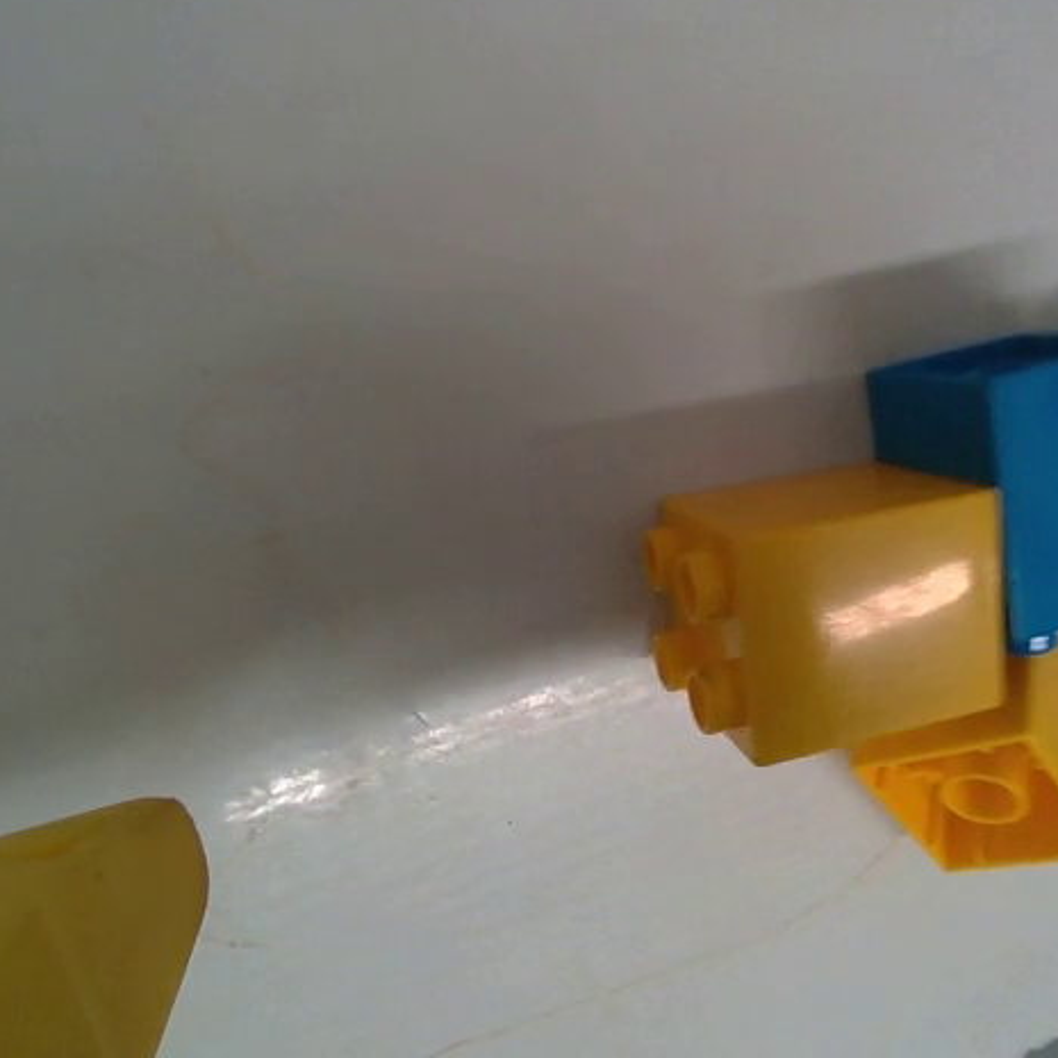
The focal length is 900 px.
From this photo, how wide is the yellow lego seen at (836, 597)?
~4.9cm
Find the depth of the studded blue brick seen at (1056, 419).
~12.0cm
